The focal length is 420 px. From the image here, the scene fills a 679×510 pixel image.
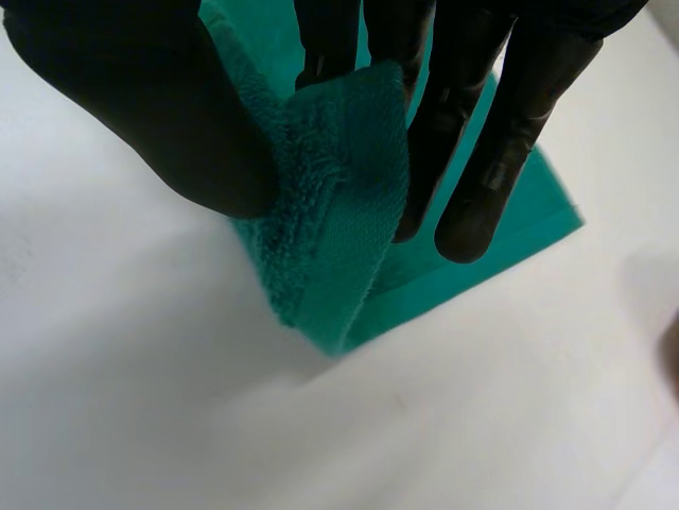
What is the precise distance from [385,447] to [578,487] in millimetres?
139

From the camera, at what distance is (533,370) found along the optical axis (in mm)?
275

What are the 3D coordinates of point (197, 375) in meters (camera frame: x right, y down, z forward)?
(-0.070, 0.063, 0.210)

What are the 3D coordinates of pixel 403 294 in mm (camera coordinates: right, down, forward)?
(42, 27, 260)

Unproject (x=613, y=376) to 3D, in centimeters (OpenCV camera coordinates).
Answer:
(20.1, 9.0, 29.9)

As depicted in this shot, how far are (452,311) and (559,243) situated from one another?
0.401ft

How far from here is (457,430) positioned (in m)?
0.247

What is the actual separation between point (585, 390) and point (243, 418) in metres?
0.232

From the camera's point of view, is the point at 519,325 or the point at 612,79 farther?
the point at 612,79

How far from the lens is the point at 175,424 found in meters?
0.203

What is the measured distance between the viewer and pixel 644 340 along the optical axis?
32.4 centimetres

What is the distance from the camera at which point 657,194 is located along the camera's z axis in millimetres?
415

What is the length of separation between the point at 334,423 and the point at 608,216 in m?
0.304

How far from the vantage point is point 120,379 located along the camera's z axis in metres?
0.201

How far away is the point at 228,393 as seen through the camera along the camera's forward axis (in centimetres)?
21.2

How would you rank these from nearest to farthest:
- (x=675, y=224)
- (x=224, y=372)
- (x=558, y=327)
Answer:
(x=224, y=372)
(x=558, y=327)
(x=675, y=224)

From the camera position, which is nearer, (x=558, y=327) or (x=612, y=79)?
(x=558, y=327)

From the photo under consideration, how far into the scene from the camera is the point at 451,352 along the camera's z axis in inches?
10.17

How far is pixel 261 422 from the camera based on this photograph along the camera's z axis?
214 millimetres

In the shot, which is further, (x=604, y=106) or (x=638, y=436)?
(x=604, y=106)

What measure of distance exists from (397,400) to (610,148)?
349 mm

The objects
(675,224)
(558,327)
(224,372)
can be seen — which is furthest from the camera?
(675,224)

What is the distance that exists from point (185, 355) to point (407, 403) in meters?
0.127
